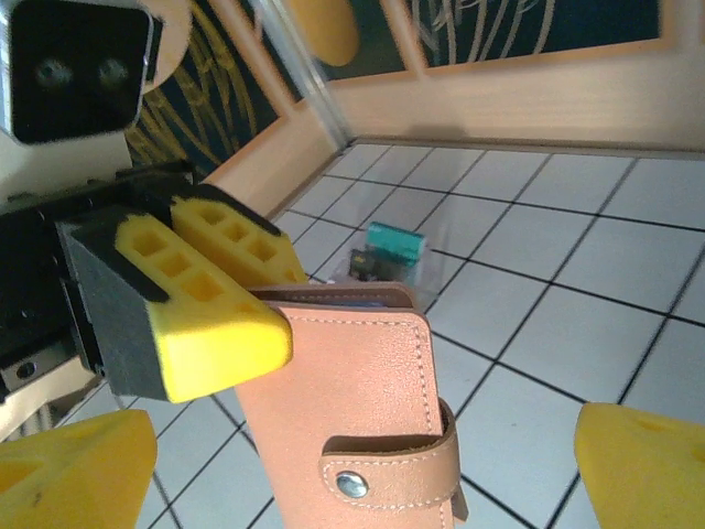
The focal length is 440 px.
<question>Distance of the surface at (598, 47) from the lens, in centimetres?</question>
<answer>47.0 centimetres.</answer>
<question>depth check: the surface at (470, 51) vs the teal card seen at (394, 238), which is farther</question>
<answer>The surface at (470, 51).</answer>
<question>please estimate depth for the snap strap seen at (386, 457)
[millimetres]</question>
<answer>121 millimetres.</answer>
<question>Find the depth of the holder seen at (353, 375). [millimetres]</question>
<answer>123 millimetres.</answer>
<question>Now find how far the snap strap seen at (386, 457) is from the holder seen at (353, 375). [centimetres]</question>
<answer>2.5 centimetres.</answer>
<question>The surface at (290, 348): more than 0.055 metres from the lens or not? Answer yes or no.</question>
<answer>Yes.</answer>
